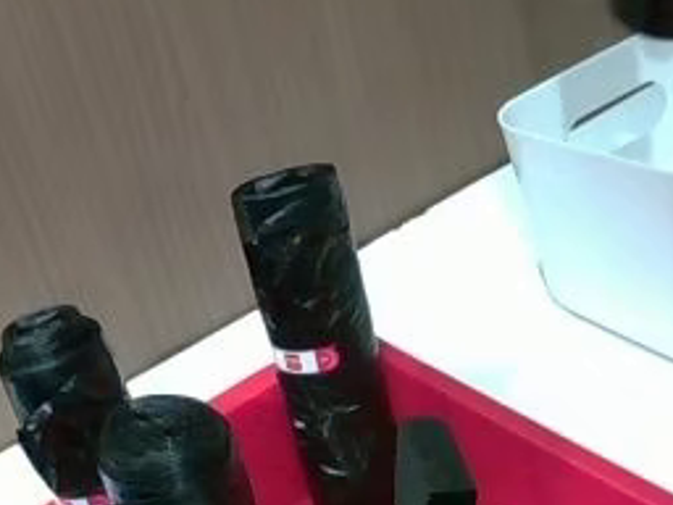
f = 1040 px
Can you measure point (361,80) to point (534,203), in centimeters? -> about 16.1 cm
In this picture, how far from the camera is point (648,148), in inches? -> about 25.5 in
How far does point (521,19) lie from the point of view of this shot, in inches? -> about 29.6 in
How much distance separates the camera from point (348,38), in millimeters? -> about 666 mm
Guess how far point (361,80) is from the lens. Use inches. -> about 26.8 in
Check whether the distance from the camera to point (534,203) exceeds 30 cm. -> yep
